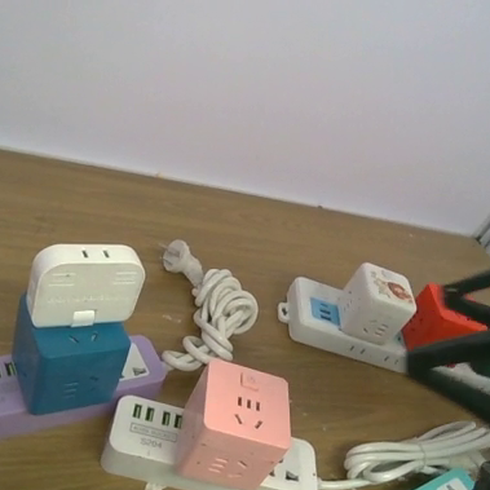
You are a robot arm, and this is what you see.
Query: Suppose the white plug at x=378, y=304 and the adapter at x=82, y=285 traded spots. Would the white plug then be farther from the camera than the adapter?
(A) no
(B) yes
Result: A
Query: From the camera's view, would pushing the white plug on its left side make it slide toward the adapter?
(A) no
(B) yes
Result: A
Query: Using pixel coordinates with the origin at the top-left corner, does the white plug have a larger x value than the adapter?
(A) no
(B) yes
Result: B
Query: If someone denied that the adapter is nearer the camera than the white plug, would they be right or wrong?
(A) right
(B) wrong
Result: B
